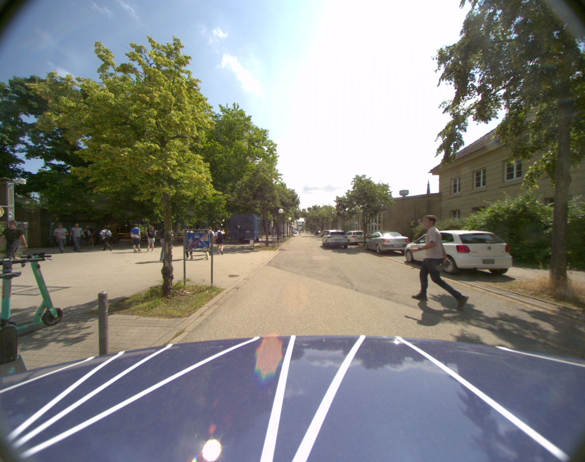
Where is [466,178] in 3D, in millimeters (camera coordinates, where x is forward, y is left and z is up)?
(18203, -15296, 4871)

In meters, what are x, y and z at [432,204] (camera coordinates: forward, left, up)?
(21.39, -14.41, 2.95)

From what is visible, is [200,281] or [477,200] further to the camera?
[477,200]

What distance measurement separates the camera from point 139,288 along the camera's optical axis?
19.3ft

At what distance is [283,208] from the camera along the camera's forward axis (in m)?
20.7

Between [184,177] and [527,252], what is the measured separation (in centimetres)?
1260

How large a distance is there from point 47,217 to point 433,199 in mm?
35337

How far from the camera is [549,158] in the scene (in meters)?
5.39

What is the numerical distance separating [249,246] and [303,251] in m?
5.40

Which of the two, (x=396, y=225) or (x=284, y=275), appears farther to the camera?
(x=396, y=225)

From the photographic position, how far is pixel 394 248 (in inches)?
465

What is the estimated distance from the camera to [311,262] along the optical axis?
10.8 meters

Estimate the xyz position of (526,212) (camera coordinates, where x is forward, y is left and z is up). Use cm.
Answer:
(857, -973, 87)

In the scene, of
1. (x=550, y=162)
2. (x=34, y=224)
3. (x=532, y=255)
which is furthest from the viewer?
(x=34, y=224)

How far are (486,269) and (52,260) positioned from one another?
18109 mm

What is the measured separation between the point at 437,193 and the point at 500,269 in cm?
1839

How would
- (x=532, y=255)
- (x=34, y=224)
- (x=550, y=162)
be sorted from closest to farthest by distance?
(x=550, y=162) < (x=532, y=255) < (x=34, y=224)

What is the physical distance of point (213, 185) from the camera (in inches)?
923

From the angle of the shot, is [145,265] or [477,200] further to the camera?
[477,200]

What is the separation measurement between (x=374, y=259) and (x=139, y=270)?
37.1 feet

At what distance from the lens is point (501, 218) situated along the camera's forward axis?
930 cm

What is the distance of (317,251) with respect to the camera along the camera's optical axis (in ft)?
54.0

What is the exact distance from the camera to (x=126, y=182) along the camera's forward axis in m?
4.21
